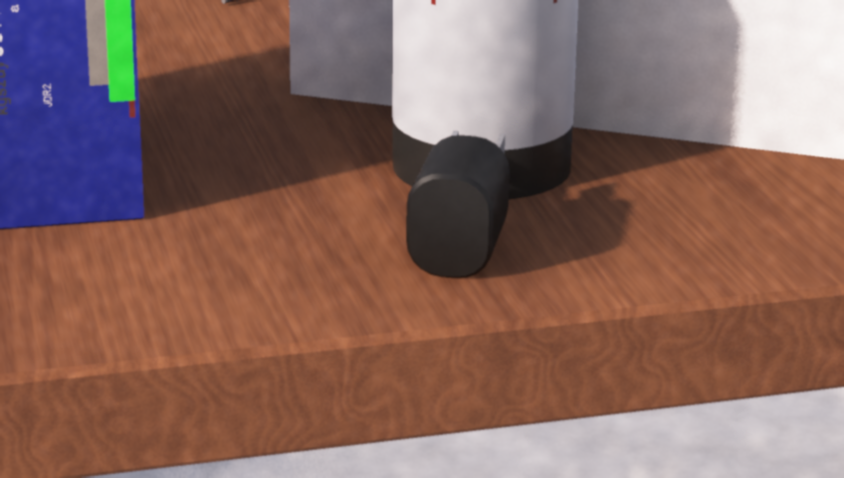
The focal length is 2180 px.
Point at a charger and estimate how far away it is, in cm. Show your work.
Position in the image: (458, 205)
Endpoints: (451, 277), (463, 136)
Size in the image = sqrt((463 - 451)**2 + (277 - 136)**2) = 142 px
Actual size ~ 3.8 cm
Depth = focal length * actual size / size in the image = 2180 * 3.8 / 142 = 58.3 cm
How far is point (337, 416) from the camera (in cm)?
53.1
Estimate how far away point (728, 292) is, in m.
0.55
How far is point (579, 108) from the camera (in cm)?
65.4
